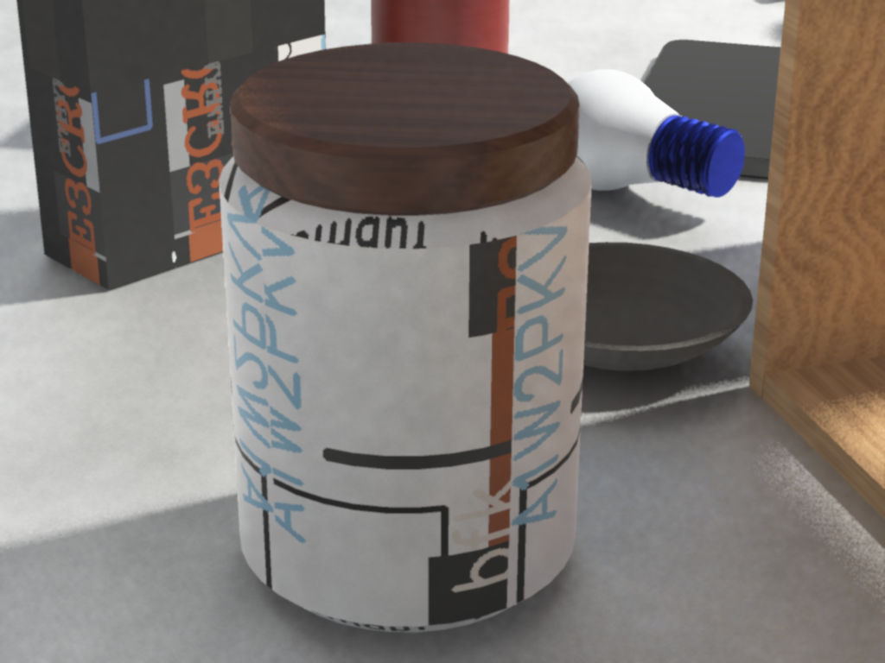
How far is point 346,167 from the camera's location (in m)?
0.344

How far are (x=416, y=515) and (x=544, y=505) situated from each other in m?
0.034

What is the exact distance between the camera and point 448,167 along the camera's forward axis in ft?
1.126

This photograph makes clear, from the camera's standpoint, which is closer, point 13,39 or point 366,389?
point 366,389

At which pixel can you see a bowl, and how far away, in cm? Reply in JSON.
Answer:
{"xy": [657, 306], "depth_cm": 54.6}

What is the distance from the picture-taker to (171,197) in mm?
569

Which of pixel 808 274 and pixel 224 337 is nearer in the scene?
pixel 808 274

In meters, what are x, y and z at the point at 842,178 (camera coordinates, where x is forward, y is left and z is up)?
(0.475, -0.112, 0.043)

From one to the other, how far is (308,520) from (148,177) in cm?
21.1

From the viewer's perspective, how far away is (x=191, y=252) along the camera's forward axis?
0.583 metres

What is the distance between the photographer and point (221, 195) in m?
0.374

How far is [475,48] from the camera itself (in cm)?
40.3

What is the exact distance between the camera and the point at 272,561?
0.397m

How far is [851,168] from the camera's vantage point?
0.474 m

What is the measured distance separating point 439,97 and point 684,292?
19.6 cm

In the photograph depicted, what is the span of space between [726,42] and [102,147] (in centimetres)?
35.7

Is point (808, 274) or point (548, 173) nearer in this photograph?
point (548, 173)

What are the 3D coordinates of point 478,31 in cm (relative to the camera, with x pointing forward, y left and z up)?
(71.3, -1.5, 12.6)
